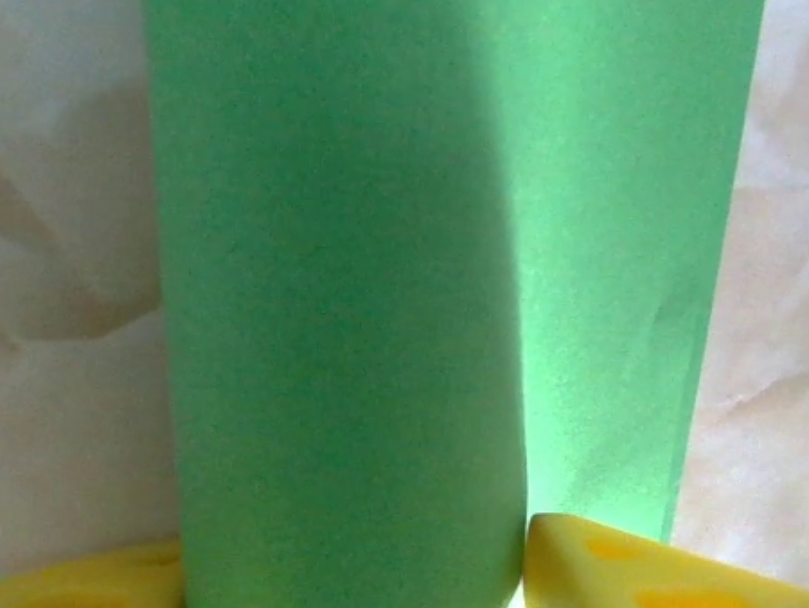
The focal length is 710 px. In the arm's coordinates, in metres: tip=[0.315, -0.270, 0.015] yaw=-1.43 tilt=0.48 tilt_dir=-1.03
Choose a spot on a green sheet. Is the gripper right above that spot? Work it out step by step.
Green sheet: pixel (448, 80)
Spot straight below the gripper: (377, 546)
Error right in the picture ≈ 0.003 m
Error up in the picture ≈ 0.060 m
Picture right, in the arm's axes = (cos(yaw), sin(yaw)) = (cos(-1.43), sin(-1.43)) = (0.140, -0.990)
Picture up, in the arm's axes = (-sin(yaw), cos(yaw)) = (0.990, 0.140)
Move = error right × picture right + error up × picture up = 0.003 × (0.140, -0.990) + 0.060 × (0.990, 0.140) = (0.060, 0.005) m
Goal = tip + move = (0.315, -0.270) + (0.060, 0.005) = (0.375, -0.265) m
Distance to move = √(0.060² + 0.005²) = 0.060 m
Lined up (within 0.02 m)? 0.060 ≥ 0.02, so no
